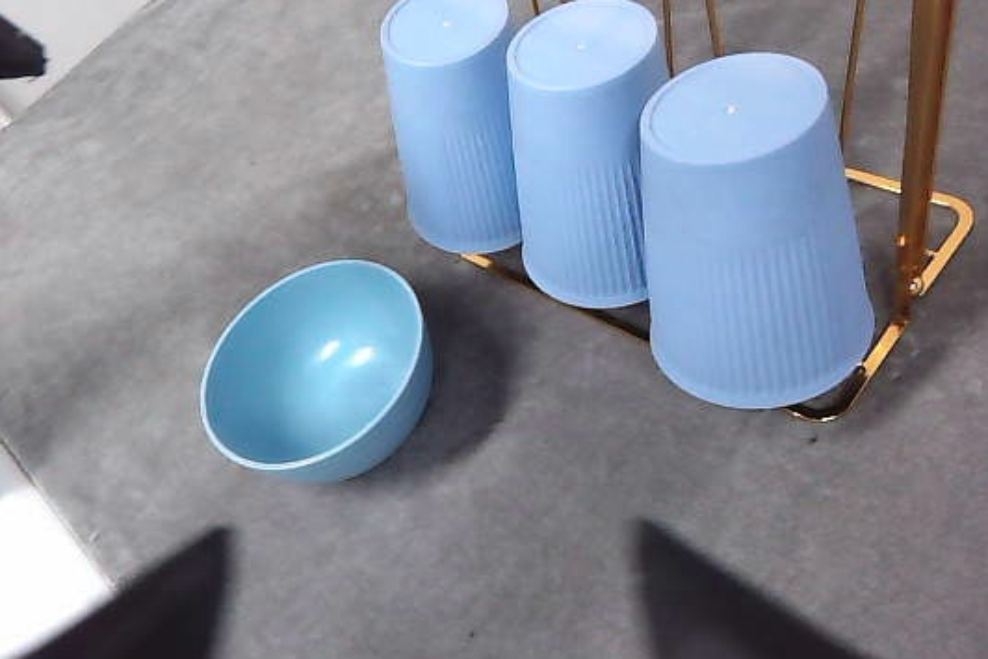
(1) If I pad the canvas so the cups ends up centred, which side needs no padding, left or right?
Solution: left
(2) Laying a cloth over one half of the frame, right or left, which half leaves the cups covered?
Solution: right
